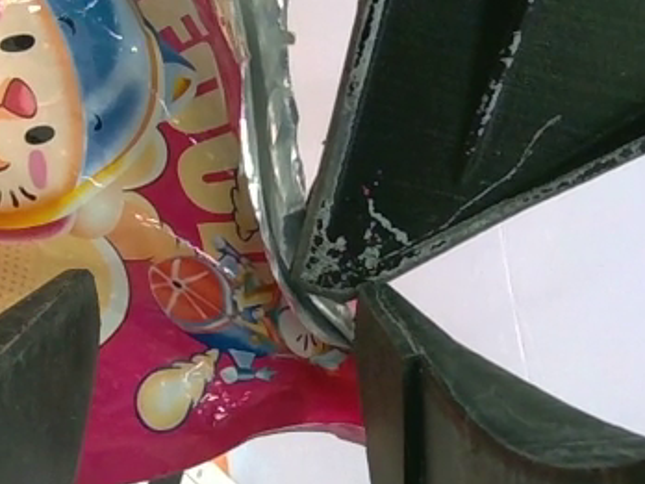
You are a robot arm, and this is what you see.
[request] Is it the case that the surface at (245,4) lies farther from the camera than the surface at (52,130)?
[reply] no
[request] Could you estimate how far the surface at (204,28) is from the camera (m)?
[reply] The depth is 0.169 meters.
[request] Depth reading at the surface at (284,43) (m)?
[reply] Its depth is about 0.151 meters.
[request] Which one's further back, the surface at (223,390) or the surface at (601,132)?
[reply] The surface at (223,390), I'd say.
[request] Need depth of the surface at (575,67) from the camera. [m]
[reply] 0.122 meters or so.
[request] How far apart are the surface at (284,43) and the surface at (601,132) in real space, point to point (m)?
[reply] 0.060 meters
